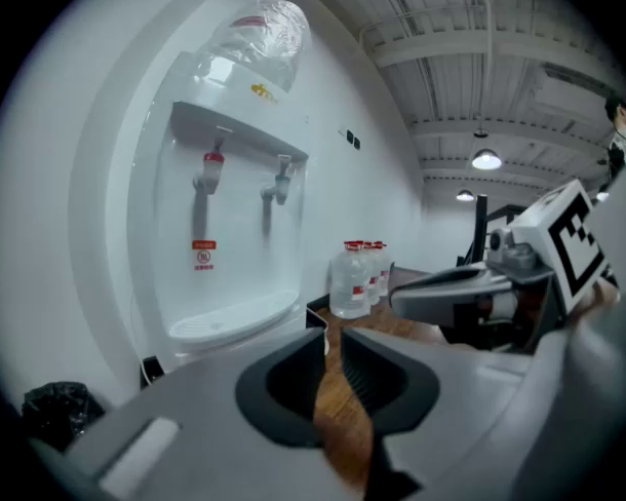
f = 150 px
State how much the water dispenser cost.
Can't tell its price from the photo
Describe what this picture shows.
A wide-angle view past a gripper's black fingers shows a white water dispenser against a white wall, with large water bottles on the floor and hanging lamps in the background.
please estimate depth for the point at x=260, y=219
Around 10.1 inches
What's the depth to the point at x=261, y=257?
Around 10.6 inches
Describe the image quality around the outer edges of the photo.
Dark corners with fisheye distortion
